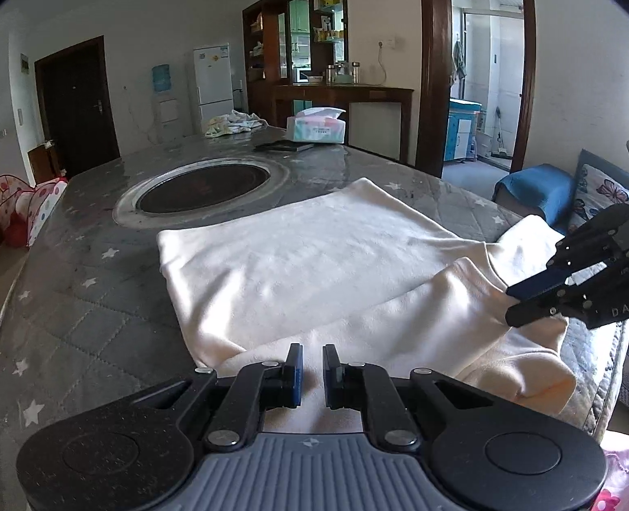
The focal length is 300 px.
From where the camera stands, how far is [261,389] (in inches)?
3.29

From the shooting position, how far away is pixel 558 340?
0.553 ft

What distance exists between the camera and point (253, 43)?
140.21 inches

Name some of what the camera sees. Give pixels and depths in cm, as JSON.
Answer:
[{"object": "flat dark booklet", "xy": [284, 146], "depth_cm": 65.0}, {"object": "blue sofa", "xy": [534, 191], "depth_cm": 85.9}, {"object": "grey star-patterned table cover", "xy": [86, 297], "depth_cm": 24.4}, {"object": "cream-white garment", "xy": [310, 256], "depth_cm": 28.1}, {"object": "tissue box", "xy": [316, 126], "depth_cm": 63.6}]

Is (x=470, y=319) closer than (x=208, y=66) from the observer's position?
Yes

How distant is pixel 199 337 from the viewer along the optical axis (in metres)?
0.18

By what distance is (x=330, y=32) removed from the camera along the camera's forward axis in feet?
8.26

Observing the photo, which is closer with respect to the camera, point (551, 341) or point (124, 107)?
point (551, 341)

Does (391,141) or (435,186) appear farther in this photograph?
(391,141)

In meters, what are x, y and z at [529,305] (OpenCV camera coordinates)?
(0.154, 0.033, 0.174)

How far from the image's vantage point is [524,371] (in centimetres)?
15.1

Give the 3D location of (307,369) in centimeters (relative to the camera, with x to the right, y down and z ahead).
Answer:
(-0.4, 6.4, 16.1)

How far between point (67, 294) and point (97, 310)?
69 millimetres

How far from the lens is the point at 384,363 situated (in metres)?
0.17

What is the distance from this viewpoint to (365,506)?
3.8 cm

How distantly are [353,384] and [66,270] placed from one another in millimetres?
380

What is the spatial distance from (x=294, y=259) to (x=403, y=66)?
7.591 feet

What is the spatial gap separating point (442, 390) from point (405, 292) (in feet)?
0.53
